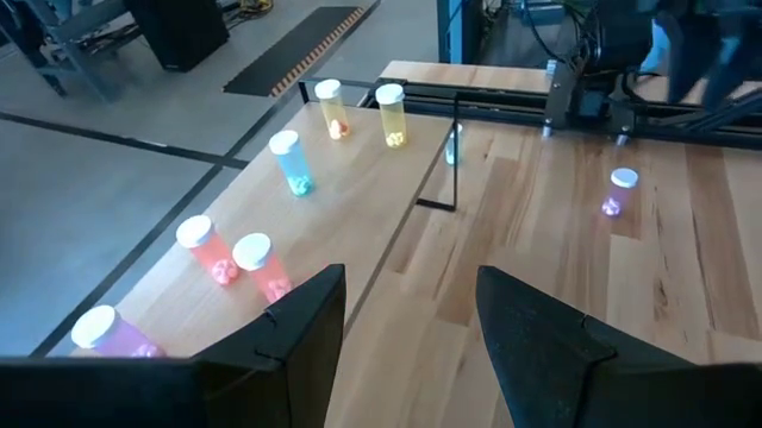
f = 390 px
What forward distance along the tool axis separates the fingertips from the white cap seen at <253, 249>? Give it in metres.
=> 0.140 metres from the fingertips.
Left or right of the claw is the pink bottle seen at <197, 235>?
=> Looks like left.
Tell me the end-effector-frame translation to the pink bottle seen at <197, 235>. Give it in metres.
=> The TCP reaches the pink bottle seen at <197, 235> after a tool-frame translation of 0.147 metres left, 0.053 metres down and 0.162 metres forward.
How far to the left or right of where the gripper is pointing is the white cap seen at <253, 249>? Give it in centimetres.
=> Roughly 9.9 centimetres left for the white cap seen at <253, 249>.
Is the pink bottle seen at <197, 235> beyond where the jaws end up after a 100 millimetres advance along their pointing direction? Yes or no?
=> yes
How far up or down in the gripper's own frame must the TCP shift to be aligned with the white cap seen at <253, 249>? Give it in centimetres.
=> For the arm to point straight at the white cap seen at <253, 249>, its up/down shift in the gripper's frame is 5.4 centimetres down.
